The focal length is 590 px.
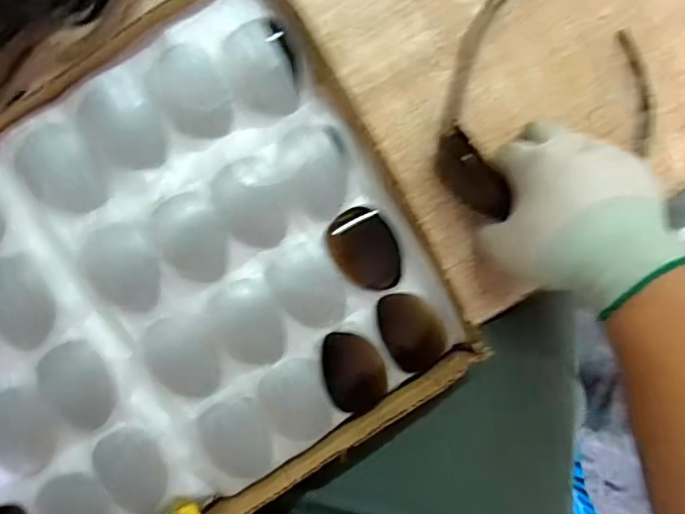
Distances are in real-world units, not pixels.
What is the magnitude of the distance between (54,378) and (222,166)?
0.599ft

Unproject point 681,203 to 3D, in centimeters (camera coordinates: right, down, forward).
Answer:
(25.2, -3.6, 50.8)

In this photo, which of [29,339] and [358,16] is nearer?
[29,339]

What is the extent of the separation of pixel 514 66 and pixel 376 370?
249 mm

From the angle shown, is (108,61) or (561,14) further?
(561,14)

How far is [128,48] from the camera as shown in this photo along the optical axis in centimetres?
37.9

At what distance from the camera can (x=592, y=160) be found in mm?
405

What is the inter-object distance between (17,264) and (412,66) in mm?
312

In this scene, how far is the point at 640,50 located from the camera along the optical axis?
50.4 centimetres

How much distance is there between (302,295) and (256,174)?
8.7cm

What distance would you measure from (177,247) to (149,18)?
143 mm

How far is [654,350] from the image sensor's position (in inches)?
14.26

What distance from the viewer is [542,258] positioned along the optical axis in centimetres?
41.2

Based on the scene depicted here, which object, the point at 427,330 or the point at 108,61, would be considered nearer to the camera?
the point at 108,61

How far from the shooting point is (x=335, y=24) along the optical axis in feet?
1.468

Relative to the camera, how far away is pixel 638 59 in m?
0.501

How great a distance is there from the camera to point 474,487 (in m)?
0.433

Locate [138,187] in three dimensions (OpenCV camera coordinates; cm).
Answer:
(-13.8, -4.6, 38.5)

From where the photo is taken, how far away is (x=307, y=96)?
0.412 m

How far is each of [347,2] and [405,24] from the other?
4.4cm

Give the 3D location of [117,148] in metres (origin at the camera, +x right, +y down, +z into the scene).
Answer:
(-0.150, -0.071, 0.382)
